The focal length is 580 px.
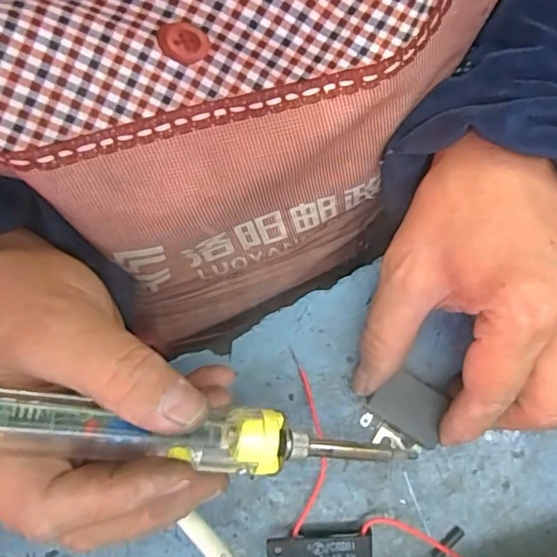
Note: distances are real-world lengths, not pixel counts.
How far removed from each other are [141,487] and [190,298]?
0.438 feet

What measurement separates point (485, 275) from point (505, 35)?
0.354ft

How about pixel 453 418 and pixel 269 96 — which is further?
pixel 453 418

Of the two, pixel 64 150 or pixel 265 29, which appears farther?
pixel 64 150

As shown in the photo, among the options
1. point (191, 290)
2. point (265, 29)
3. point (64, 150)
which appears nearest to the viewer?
point (265, 29)

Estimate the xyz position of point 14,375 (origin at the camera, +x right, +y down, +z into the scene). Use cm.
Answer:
(-9.1, 3.4, 21.6)

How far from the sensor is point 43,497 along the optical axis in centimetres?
19.9

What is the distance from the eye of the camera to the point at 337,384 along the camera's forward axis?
284 mm

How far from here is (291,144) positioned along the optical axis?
0.747 ft

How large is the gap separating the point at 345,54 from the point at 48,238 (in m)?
0.15

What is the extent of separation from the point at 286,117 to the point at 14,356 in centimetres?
13.0

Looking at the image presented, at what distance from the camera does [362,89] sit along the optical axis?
0.22 m

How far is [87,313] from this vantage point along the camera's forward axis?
218mm

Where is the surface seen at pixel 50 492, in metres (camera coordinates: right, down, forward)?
(-0.073, 0.070, 0.199)

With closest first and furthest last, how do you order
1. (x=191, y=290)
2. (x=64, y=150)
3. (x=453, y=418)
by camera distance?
(x=64, y=150) < (x=453, y=418) < (x=191, y=290)

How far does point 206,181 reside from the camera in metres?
0.23

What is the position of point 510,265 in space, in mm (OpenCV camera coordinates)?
(90, -5, 211)

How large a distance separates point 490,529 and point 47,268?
229 mm

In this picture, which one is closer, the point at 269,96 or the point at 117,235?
the point at 269,96

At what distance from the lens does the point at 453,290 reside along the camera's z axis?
23.3 cm

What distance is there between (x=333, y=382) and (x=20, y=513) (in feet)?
0.47

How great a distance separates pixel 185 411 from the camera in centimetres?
20.9

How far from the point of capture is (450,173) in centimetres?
23.9
